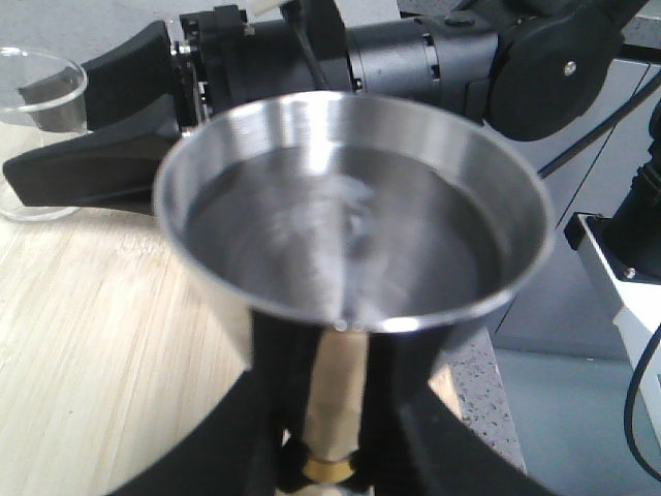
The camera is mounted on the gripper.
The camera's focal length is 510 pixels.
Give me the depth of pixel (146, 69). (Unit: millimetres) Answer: 237 mm.
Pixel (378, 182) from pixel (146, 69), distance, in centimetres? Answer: 18.0 cm.
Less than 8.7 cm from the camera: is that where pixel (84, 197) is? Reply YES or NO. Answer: NO.
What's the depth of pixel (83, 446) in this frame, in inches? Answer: 6.4 in.
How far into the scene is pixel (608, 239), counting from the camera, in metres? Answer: 0.462 m.
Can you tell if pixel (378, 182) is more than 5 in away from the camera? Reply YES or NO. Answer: NO.
